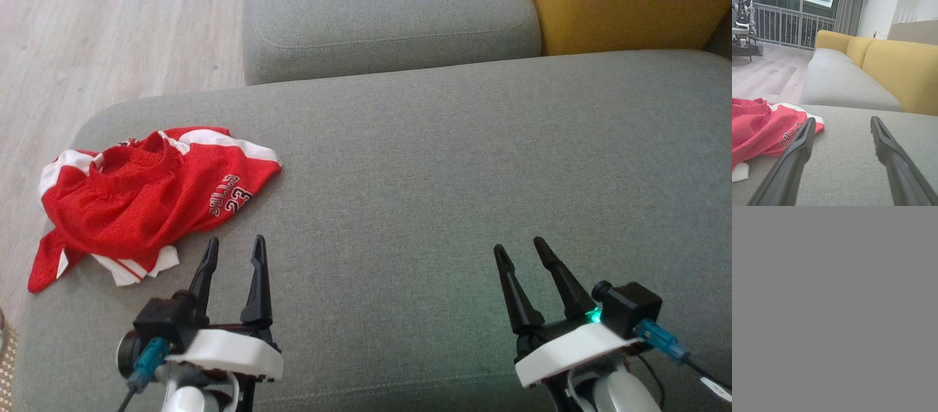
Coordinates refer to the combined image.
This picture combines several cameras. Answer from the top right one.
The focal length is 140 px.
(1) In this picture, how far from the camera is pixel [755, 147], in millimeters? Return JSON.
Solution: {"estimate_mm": 236}
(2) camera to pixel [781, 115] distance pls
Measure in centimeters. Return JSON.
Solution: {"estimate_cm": 28.8}
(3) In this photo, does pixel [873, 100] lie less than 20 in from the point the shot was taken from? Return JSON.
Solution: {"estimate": false}
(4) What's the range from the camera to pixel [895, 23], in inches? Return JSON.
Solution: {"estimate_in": 68.6}
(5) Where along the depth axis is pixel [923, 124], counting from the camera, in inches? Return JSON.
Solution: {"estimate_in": 19.6}
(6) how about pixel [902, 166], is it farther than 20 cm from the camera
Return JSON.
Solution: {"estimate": false}
